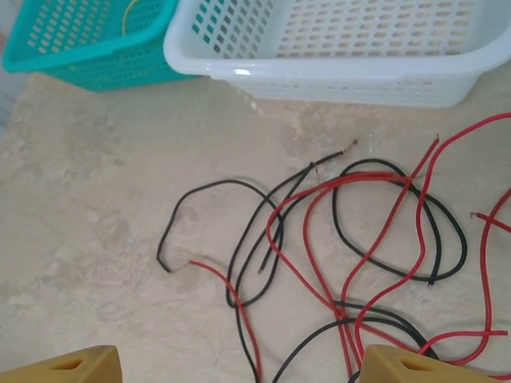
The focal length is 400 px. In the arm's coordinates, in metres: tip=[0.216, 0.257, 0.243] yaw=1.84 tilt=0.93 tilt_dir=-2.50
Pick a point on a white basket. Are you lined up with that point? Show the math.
White basket: pixel (387, 41)
Going straight down, the gripper lands at: (389, 373)
Offset right in the image ≈ 0.038 m
Offset up in the image ≈ 0.277 m
Image right, in the arm's axes = (cos(yaw), sin(yaw)) = (cos(1.84), sin(1.84)) = (-0.266, 0.964)
Image up, in the arm's axes = (-sin(yaw), cos(yaw)) = (-0.964, -0.266)
Move = offset right * image right + offset up * image up = 0.038 * (-0.266, 0.964) + 0.277 * (-0.964, -0.266) = (-0.277, -0.037) m
New position = tip + move = (0.216, 0.257) + (-0.277, -0.037) = (-0.061, 0.220) m
Distance to move = sqrt((-0.277)^2 + (-0.037)^2) = 0.279 m
Lined up (within 0.02 m)? 0.279 >= 0.02, so no
